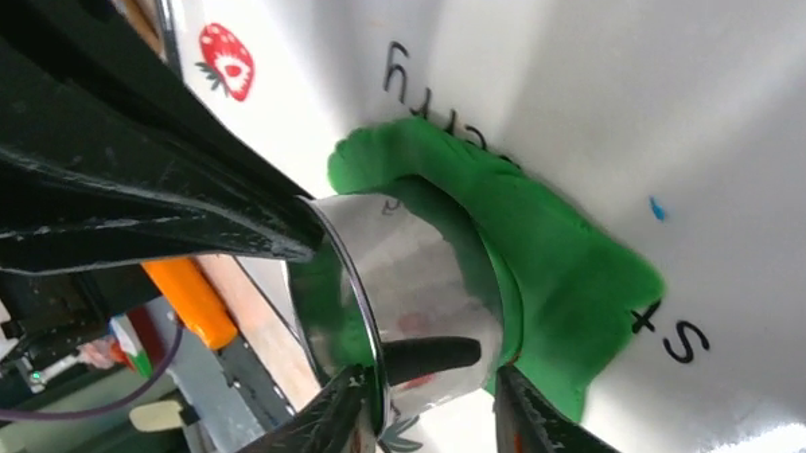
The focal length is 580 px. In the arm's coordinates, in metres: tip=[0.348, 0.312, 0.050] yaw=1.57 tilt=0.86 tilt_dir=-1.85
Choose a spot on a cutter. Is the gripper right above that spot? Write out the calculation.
Cutter: at (417, 272)
Where the gripper would land: (434, 375)
Error right in the picture ≈ -0.009 m
Error up in the picture ≈ 0.027 m
Picture right, in the arm's axes = (cos(yaw), sin(yaw)) = (cos(1.57), sin(1.57)) = (0.001, 1.000)
Picture up, in the arm's axes = (-sin(yaw), cos(yaw)) = (-1.000, 0.001)
Move = error right × picture right + error up × picture up = -0.009 × (0.001, 1.000) + 0.027 × (-1.000, 0.001) = (-0.027, -0.009) m
New position = tip + move = (0.348, 0.312) + (-0.027, -0.009) = (0.321, 0.303) m
Distance to move = √((-0.027)² + (-0.009)²) = 0.028 m
Lined up (within 0.02 m)? 0.028 ≥ 0.02, so no
